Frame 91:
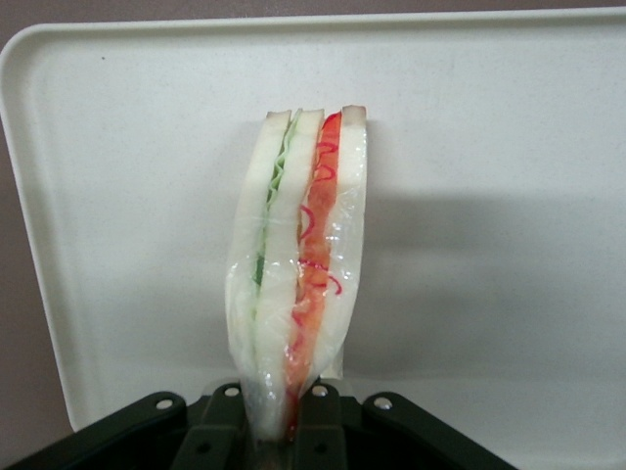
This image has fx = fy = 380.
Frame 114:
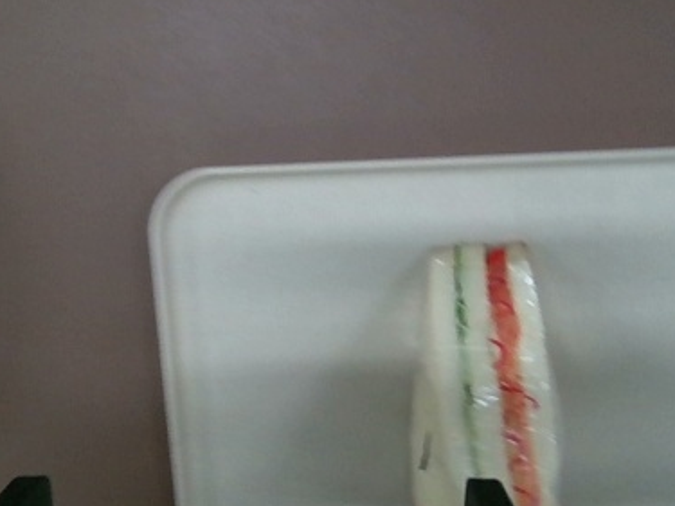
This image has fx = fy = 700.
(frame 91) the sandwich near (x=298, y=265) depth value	132 mm
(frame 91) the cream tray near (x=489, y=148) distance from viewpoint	194 mm
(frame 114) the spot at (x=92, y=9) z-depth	342 mm
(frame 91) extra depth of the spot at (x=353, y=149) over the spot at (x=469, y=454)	68 mm
